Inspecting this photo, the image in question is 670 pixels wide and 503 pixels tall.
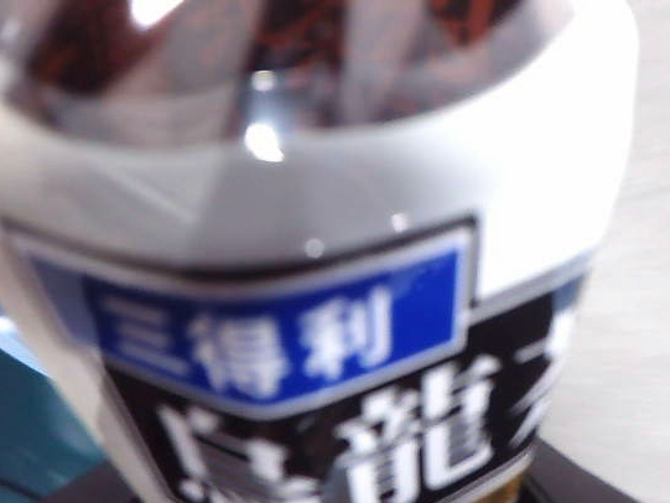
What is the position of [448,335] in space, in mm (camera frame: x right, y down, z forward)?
(13, 9, 61)

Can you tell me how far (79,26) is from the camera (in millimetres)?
173

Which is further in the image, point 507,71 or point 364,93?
point 507,71

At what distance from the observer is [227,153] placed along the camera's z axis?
0.112m

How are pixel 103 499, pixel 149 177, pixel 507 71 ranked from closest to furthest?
pixel 103 499 → pixel 149 177 → pixel 507 71

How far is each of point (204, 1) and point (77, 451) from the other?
0.567 feet

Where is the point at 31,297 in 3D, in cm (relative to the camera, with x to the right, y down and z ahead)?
(-3.4, 0.5, 6.3)

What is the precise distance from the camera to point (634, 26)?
1.497 ft

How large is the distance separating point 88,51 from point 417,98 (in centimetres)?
10.9

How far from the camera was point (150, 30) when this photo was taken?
0.181 metres

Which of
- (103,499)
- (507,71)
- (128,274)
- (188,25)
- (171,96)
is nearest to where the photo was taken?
(128,274)

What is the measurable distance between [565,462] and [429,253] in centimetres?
4.2

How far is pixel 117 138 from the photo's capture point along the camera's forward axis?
0.126 meters

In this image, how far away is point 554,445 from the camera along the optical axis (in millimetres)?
273

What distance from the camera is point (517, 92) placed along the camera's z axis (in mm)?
238

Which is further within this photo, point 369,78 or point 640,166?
point 640,166

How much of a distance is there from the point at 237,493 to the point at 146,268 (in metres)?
0.024

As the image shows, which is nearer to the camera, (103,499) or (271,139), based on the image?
(103,499)

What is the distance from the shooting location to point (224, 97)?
0.168 metres

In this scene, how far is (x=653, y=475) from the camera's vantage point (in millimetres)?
279

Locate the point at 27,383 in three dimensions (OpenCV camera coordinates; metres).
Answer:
(-0.122, 0.052, 0.221)

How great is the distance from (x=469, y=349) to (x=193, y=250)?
3.4 centimetres

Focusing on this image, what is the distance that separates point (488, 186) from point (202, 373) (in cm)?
15.4
